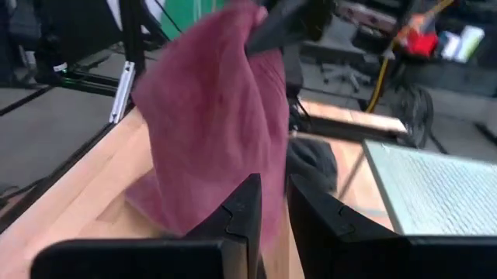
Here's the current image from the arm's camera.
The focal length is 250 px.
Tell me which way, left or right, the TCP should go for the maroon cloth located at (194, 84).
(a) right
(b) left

b

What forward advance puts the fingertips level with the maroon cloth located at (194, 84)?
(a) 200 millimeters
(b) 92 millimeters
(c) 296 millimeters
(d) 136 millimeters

b

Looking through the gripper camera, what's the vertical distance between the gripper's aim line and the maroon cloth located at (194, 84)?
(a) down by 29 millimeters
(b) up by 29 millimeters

b

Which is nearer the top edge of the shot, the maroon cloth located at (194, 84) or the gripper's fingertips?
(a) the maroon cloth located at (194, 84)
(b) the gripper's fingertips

a

